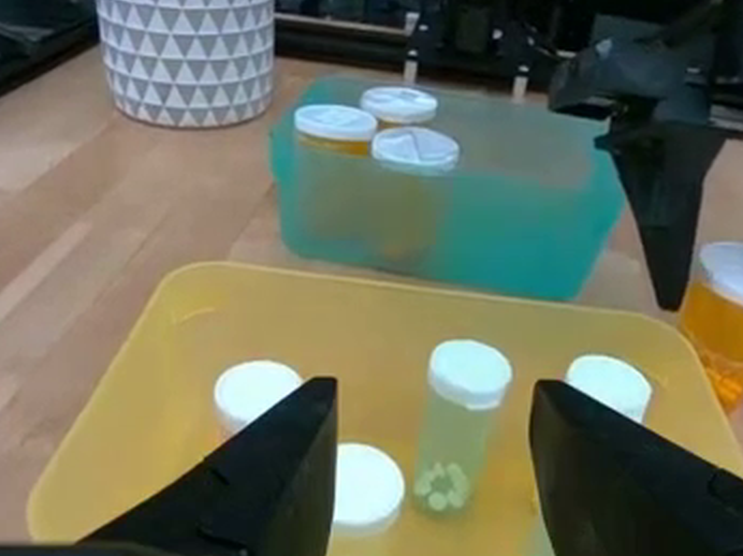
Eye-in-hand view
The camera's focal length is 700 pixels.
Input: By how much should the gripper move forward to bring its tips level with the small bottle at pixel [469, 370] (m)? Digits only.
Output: 0.108
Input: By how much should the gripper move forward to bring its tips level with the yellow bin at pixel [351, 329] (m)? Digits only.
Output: 0.148
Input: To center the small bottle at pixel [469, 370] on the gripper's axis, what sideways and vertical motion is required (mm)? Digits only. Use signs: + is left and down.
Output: (-21, 44)
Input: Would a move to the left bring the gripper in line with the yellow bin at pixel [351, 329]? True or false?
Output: True.
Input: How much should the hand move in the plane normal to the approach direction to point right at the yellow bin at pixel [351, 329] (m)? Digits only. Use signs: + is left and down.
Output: (0.019, 0.047)
